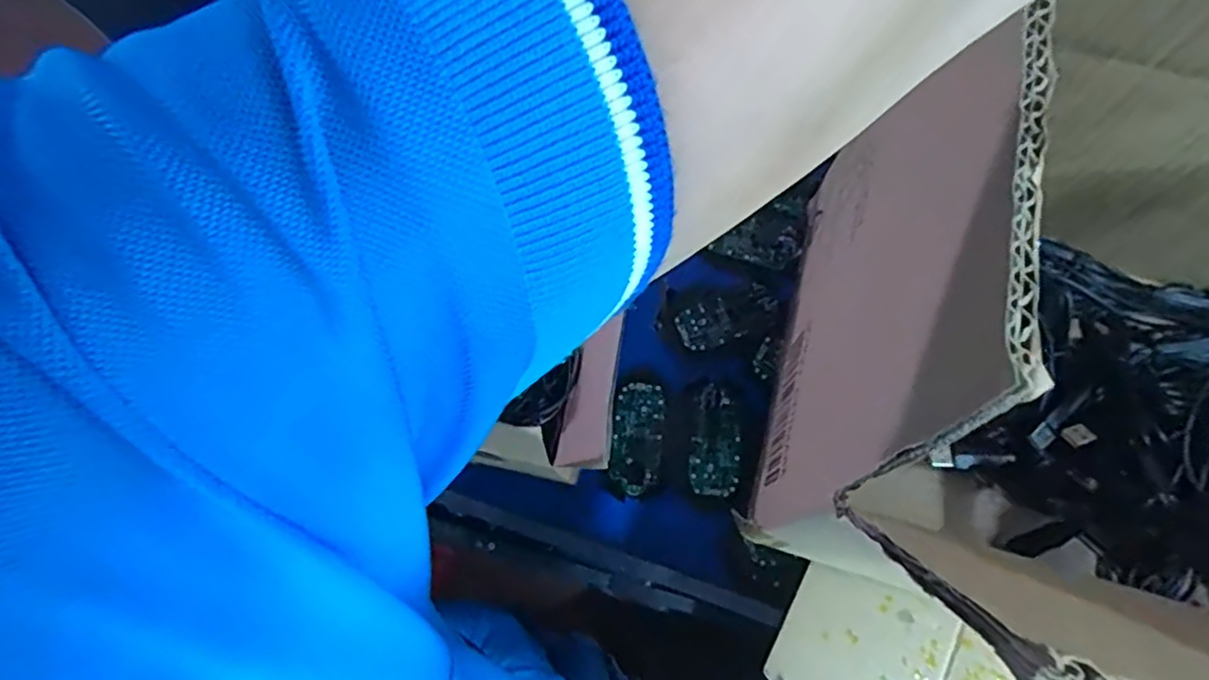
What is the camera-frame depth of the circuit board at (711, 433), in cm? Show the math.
Opposite edges: (717, 384), (706, 497)
Real size across the line of sight ≈ 10.0 cm
Size in the image = √((717 − 706)² + (497 − 384)²) = 114 px
Focal length ≈ 650 px
Distance = focal length × real size ÷ size in the image = 650 × 10.0 ÷ 114 = 57.0 cm
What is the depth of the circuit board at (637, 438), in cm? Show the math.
Opposite edges: (643, 380), (632, 498)
Real size across the line of sight ≈ 10.6 cm
Size in the image = √((643 − 632)² + (498 − 380)²) = 119 px
Distance = focal length × real size ÷ size in the image = 650 × 10.6 ÷ 119 = 57.9 cm
